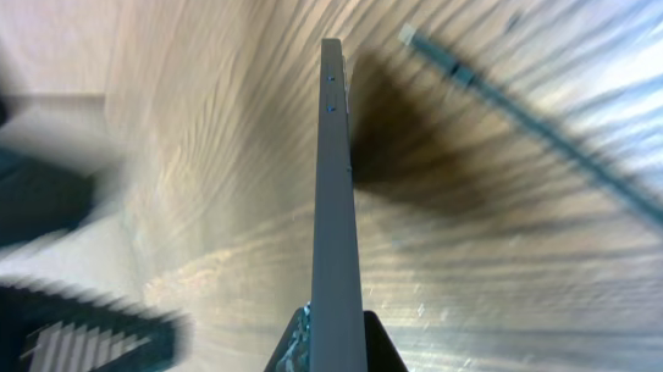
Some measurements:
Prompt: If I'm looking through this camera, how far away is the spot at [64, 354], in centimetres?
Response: roughly 14.6 cm

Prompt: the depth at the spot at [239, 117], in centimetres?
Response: roughly 28.9 cm

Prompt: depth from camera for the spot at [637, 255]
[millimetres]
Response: roughly 103 mm

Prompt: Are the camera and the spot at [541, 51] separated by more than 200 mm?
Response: no

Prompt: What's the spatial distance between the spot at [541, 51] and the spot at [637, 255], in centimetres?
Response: roughly 6.4 cm

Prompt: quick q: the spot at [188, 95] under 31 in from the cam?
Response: yes

